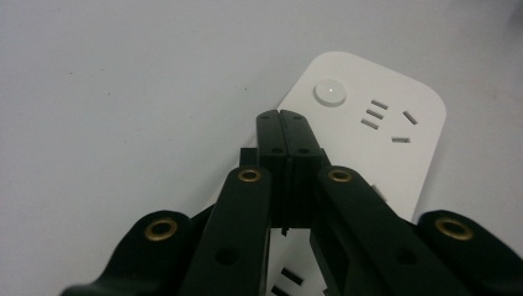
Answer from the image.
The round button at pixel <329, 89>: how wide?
15 mm
